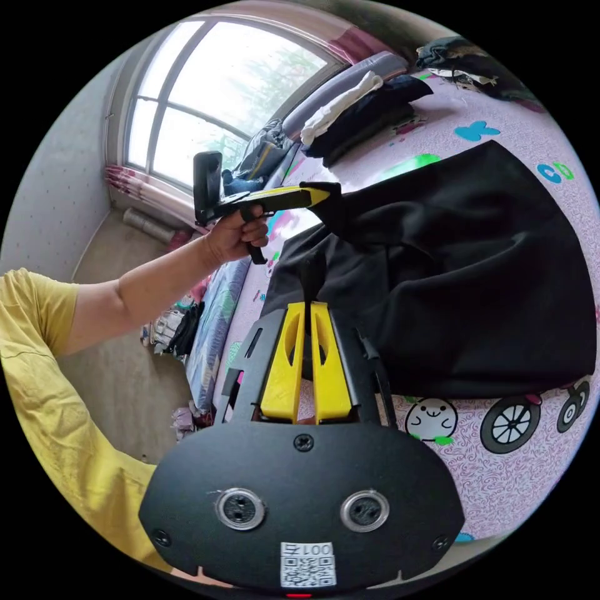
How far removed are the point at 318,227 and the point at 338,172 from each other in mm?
224

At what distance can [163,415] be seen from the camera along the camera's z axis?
1.898 metres

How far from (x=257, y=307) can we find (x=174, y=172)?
2.680 m

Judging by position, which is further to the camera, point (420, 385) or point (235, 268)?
point (235, 268)

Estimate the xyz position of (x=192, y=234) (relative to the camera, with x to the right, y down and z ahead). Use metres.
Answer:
(-1.711, -1.129, 2.319)

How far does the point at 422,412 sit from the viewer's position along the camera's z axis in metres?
0.123

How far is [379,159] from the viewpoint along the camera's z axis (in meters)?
0.290

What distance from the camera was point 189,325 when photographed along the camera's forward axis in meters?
0.986

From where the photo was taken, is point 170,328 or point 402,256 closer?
point 402,256

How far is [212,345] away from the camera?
573mm

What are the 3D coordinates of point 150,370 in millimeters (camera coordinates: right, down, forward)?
(-2259, 958, 1948)

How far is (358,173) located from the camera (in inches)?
13.07

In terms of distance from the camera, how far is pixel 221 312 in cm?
61.0

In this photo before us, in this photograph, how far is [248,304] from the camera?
1.827 ft

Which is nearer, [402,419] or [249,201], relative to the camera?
[402,419]

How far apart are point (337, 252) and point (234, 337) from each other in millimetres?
440

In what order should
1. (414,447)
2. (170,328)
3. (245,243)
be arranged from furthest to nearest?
(170,328) → (245,243) → (414,447)

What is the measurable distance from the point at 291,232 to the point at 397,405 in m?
0.486

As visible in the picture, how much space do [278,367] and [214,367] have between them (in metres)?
0.602

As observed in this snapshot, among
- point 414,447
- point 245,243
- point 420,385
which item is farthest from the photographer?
point 245,243

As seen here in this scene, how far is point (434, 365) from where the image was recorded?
122mm

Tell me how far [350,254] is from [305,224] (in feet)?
0.818

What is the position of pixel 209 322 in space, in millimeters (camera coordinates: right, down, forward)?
(-398, 72, 703)
